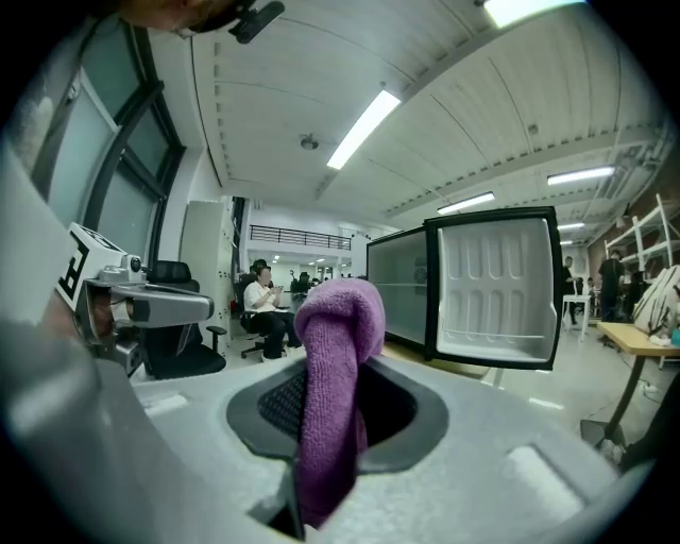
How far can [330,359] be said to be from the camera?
70 mm

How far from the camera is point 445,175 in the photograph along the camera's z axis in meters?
2.241

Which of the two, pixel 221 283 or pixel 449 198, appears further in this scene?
pixel 449 198

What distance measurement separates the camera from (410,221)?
407.7 cm

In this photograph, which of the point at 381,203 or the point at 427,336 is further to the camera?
the point at 381,203

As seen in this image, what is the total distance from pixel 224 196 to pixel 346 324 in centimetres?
379.2

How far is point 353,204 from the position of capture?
3.521 m

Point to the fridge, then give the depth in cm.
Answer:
(466,292), 38.9 cm

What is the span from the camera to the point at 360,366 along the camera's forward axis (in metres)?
0.082

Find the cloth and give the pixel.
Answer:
(333, 392)

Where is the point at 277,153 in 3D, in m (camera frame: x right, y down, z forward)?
(-0.934, -1.738, 1.933)

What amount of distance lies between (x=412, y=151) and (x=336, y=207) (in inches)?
74.64

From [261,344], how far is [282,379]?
2.273m

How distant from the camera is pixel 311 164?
2227 mm

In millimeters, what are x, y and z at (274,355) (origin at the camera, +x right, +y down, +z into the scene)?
(-737, 910, 1571)

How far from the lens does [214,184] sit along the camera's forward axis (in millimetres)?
1919

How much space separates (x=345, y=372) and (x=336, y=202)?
3.618 metres

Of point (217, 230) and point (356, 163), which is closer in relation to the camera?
point (217, 230)

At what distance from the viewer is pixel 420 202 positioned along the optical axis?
3099 mm
